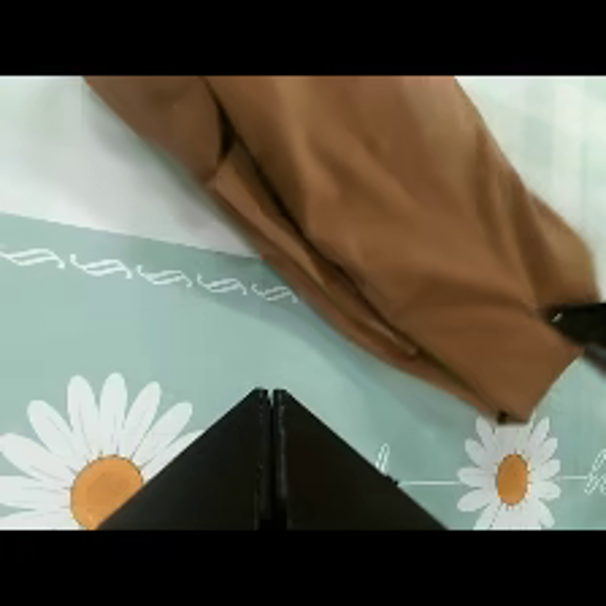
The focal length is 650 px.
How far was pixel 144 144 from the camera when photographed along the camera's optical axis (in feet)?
1.13

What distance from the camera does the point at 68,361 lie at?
1.040 feet

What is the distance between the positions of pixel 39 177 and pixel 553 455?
0.42m

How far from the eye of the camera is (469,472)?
460mm

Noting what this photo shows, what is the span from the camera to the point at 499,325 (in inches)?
16.19

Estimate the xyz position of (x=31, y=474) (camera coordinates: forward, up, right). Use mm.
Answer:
(304, -76, -118)

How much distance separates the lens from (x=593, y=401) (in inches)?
21.45

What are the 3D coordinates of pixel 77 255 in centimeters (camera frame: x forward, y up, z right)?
(32.2, 2.9, -10.2)

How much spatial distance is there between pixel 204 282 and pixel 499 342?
0.19 metres

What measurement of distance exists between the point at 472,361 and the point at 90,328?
0.24 metres

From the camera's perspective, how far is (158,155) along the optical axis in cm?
34.9

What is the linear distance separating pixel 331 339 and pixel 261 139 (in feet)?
0.42

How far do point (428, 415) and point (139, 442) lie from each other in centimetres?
20.5

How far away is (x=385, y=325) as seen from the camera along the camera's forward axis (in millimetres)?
406

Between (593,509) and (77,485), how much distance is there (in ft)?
1.40

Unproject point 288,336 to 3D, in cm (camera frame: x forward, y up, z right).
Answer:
(38.6, -1.4, 0.3)

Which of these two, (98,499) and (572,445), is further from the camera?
(572,445)

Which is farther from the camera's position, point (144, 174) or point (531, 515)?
point (531, 515)

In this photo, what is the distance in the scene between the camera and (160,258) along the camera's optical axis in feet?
1.14

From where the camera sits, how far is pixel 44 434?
12.16 inches

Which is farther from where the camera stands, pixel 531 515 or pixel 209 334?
pixel 531 515
